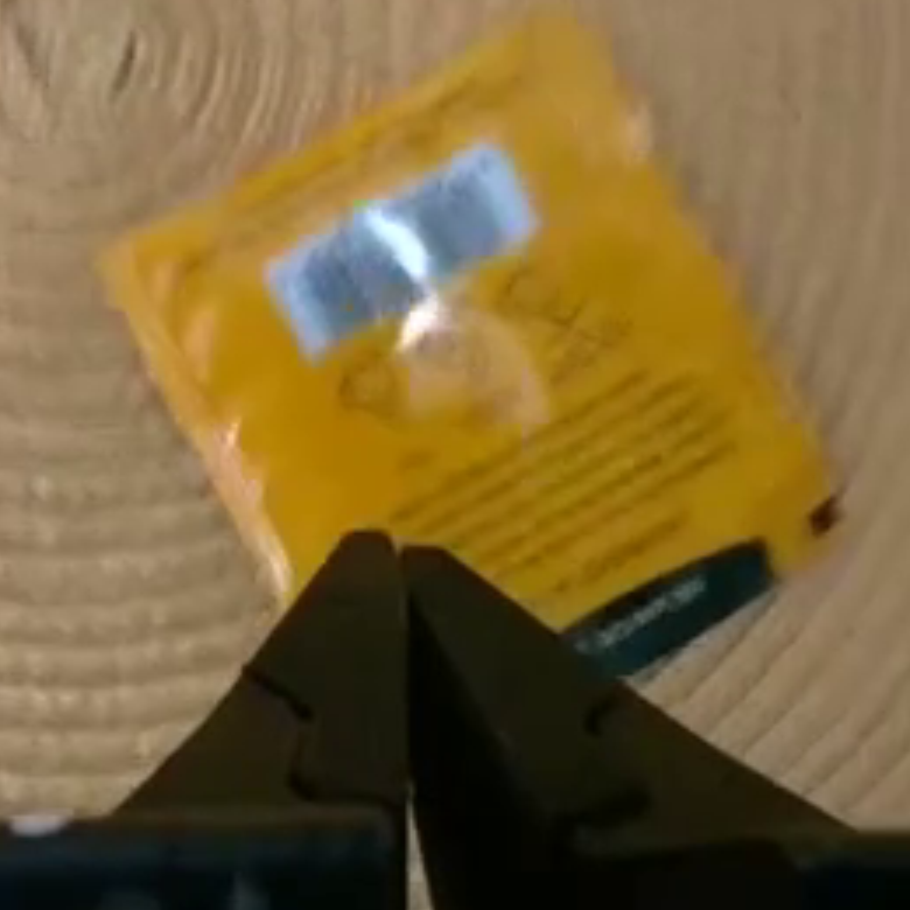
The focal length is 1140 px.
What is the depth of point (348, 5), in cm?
13.7
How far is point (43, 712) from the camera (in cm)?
13.9
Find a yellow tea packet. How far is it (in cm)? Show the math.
Pixel: (442, 330)
Opposite edges: (243, 527), (721, 271)
Size in the image = √((721 − 243)² + (527 − 271)²) = 542 px
Real size ≈ 6.5 cm
Depth = focal length × real size ÷ size in the image = 1140 × 6.5 ÷ 542 = 13.7 cm
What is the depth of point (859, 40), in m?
0.140
